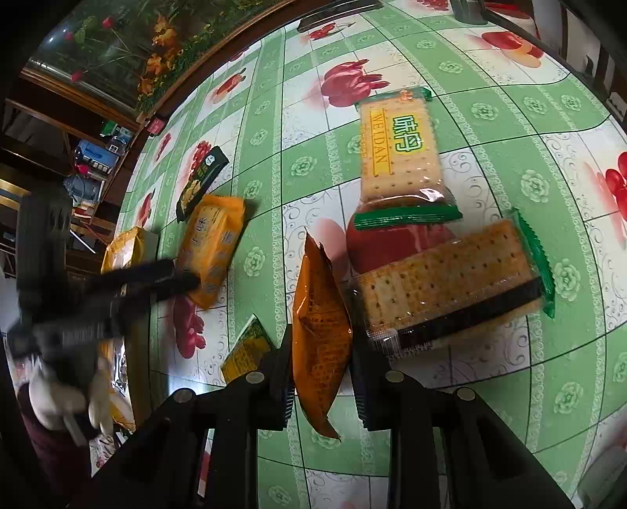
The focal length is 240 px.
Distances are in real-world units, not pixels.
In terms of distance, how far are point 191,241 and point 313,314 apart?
0.522ft

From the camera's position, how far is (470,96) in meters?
0.122

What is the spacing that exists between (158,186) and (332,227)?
1.209 feet

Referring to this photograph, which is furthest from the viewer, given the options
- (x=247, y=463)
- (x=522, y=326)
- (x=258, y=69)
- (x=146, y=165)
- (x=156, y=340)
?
(x=146, y=165)

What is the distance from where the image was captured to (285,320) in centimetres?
15.5

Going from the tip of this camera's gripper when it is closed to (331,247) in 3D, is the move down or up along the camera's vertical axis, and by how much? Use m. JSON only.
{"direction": "up", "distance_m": 0.050}

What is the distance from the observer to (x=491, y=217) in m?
0.107

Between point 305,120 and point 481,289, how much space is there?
0.198 m

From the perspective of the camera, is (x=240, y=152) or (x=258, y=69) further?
(x=258, y=69)

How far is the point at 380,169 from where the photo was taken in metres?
0.125

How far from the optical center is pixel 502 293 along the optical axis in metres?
0.083

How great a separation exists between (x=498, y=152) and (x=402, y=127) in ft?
0.217

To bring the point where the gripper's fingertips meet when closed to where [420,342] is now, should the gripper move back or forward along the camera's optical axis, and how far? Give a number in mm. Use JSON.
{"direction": "back", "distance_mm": 33}

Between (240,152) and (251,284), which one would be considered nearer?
(251,284)

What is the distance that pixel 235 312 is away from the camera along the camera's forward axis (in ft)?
0.587

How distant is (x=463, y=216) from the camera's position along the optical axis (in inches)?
4.49

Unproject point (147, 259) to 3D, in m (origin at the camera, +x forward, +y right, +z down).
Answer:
(0.261, -0.230, -0.013)

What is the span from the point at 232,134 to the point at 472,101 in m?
0.259

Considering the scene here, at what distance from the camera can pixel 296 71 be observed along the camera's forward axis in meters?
0.228

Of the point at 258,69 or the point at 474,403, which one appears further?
the point at 258,69

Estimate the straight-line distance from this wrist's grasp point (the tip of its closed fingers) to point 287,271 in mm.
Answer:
54

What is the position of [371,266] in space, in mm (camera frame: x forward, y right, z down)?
(136, 30, -2)

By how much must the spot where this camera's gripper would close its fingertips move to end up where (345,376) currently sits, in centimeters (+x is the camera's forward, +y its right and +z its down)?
(0.0, 1.4, 2.5)

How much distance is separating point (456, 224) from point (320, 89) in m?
0.192

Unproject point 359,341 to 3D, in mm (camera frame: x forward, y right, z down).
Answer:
(96, 16, 30)

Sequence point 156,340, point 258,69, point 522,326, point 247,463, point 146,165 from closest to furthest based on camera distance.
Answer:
1. point 247,463
2. point 522,326
3. point 156,340
4. point 258,69
5. point 146,165

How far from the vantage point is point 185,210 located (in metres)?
0.239
